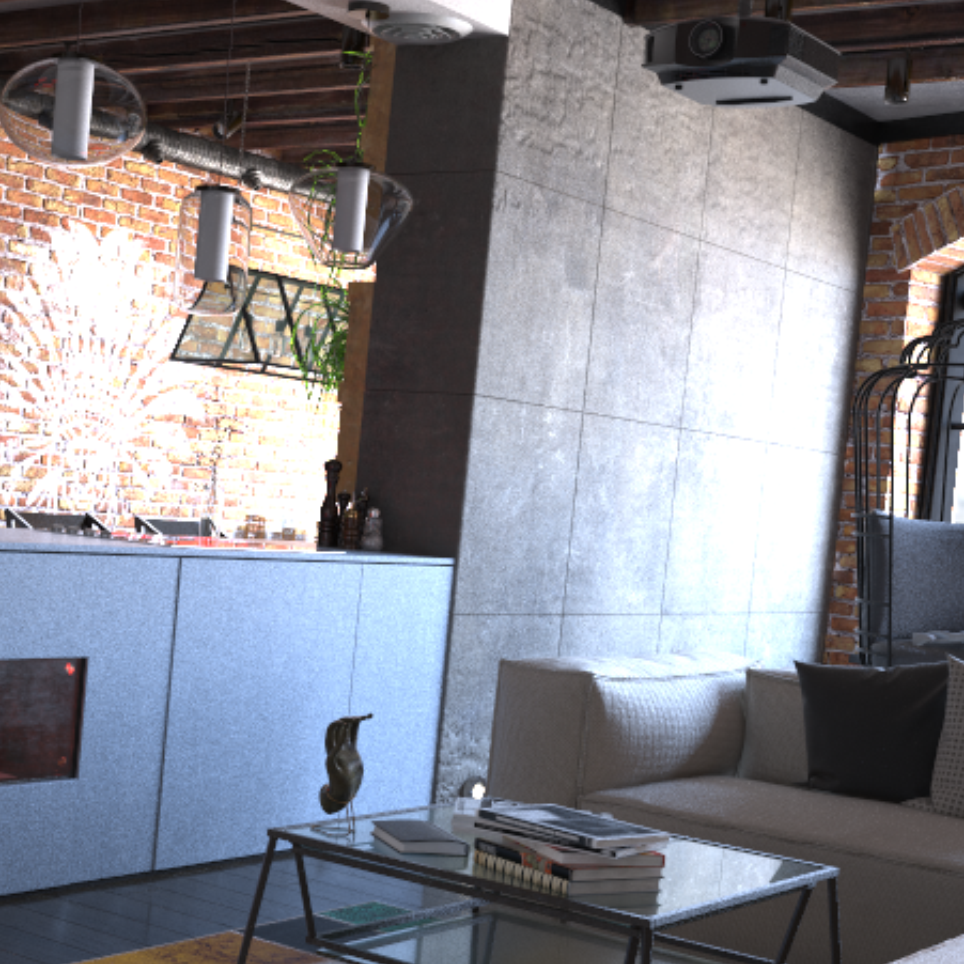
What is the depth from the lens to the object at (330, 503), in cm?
589.6
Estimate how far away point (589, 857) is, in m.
3.229
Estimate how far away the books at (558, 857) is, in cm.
323.0
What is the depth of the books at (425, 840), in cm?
340.7
